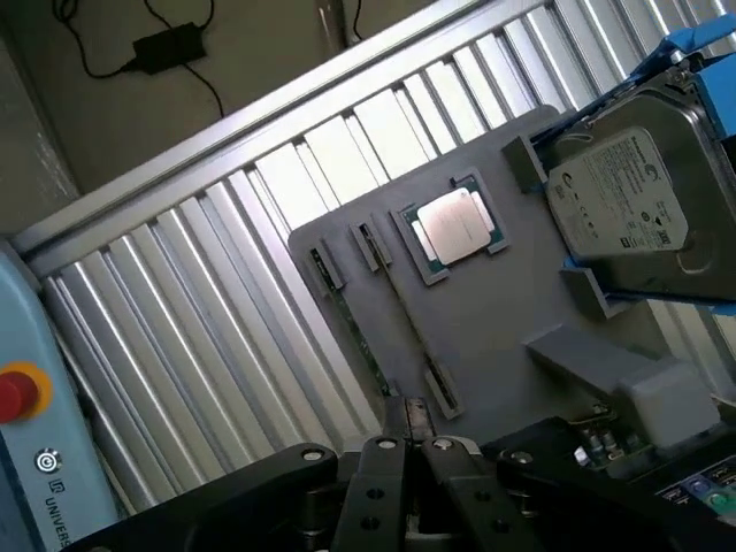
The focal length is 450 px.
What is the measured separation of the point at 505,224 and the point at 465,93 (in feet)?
0.32

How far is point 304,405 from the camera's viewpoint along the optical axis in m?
0.33

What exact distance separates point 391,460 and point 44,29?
1545 millimetres

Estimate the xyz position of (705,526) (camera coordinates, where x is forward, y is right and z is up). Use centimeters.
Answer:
(7.6, 5.8, -4.2)

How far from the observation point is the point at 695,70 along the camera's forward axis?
0.16 metres

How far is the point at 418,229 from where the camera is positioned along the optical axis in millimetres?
301

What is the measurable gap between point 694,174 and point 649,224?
1.70 inches

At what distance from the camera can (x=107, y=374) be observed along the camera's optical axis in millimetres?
329

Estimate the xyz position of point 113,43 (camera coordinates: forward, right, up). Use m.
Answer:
(1.176, -0.667, 0.626)

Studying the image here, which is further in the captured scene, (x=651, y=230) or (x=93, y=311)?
(x=93, y=311)

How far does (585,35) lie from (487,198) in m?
0.14

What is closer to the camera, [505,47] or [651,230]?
[651,230]

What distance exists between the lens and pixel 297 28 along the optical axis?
45.65 inches

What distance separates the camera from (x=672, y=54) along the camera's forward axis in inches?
6.43

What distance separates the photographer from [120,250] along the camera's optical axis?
1.065 ft

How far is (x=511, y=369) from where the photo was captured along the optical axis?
1.041 feet

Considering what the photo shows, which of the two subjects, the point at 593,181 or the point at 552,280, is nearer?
the point at 593,181
